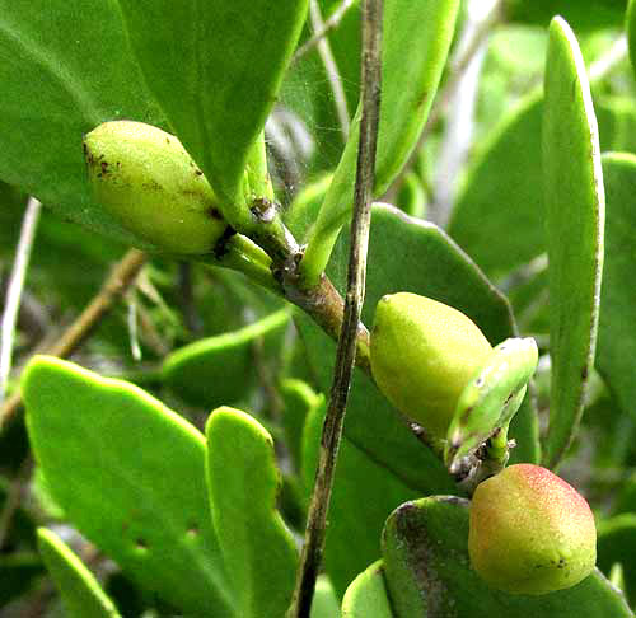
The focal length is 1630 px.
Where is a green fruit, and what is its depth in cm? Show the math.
Position in the image: (153, 187)
Edge pixels: (93, 130), (214, 246)
Span in the image = √((214 − 93)² + (246 − 130)²) = 168 px
Real span ≈ 1.5 cm
Distance = focal length × real span / span in the image = 1630 × 1.5 / 168 = 14.6 cm
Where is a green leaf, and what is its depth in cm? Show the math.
Position in the image: (574, 228)
Edge pixels: (559, 18), (559, 460)
Span in the image = 460 − 18 = 442 px
Real span ≈ 4.2 cm
Distance = focal length × real span / span in the image = 1630 × 4.2 / 442 = 15.5 cm
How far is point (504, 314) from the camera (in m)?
0.179
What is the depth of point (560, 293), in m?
0.161
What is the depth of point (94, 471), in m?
0.190
